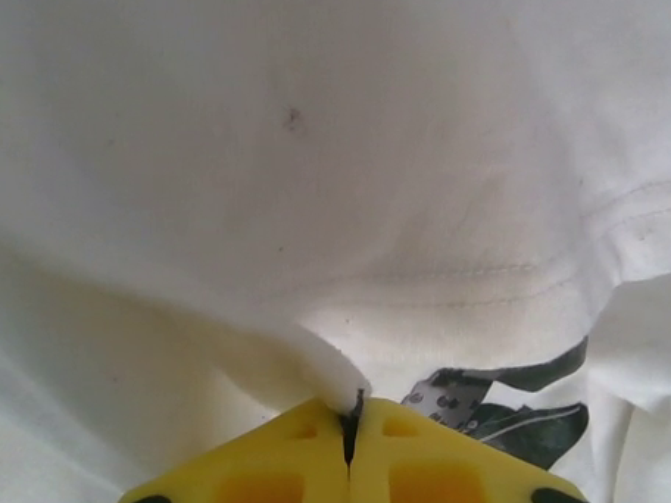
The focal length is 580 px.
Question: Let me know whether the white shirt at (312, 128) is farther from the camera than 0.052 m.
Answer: Yes

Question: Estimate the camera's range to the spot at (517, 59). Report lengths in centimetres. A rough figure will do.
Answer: 9 cm

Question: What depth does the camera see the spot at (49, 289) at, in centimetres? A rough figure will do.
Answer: 9 cm

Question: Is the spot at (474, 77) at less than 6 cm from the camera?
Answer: No

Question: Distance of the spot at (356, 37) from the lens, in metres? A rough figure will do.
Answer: 0.08 m

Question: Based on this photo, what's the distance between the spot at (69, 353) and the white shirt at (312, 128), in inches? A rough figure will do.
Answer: 2 in

